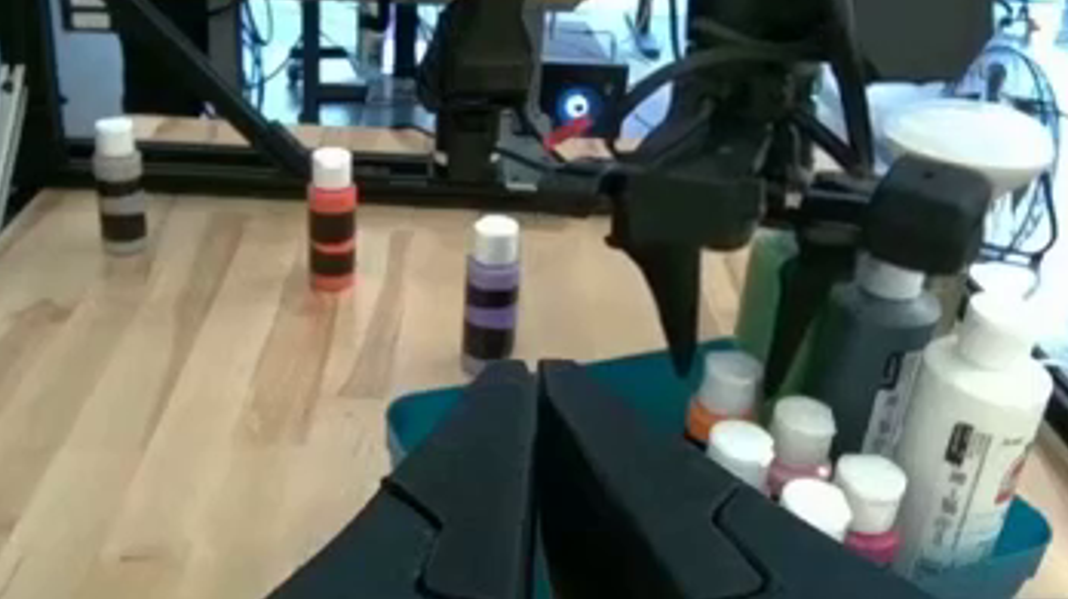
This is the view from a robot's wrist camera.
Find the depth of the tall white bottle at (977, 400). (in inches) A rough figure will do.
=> 15 inches
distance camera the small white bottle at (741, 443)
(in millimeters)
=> 412 millimeters
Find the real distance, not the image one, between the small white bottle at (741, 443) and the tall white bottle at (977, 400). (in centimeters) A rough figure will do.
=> 9 centimeters
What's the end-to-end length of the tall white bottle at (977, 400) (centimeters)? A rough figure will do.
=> 12 centimeters
